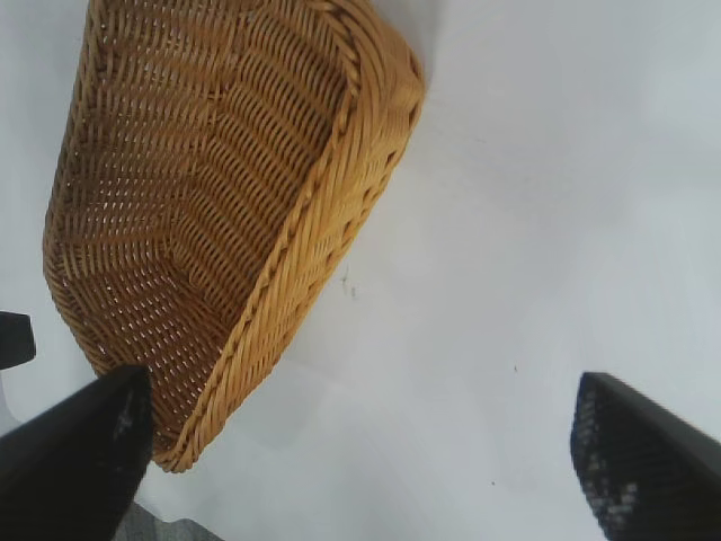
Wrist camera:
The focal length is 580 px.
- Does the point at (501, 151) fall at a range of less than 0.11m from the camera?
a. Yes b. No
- b
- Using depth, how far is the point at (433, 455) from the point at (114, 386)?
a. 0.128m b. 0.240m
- b
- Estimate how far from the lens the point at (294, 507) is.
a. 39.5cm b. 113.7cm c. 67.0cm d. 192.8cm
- a
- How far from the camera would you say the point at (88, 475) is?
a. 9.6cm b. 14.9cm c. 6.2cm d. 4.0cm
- a
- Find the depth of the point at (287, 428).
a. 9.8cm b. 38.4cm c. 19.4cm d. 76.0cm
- b
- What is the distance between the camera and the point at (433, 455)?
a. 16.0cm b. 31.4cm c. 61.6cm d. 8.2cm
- b
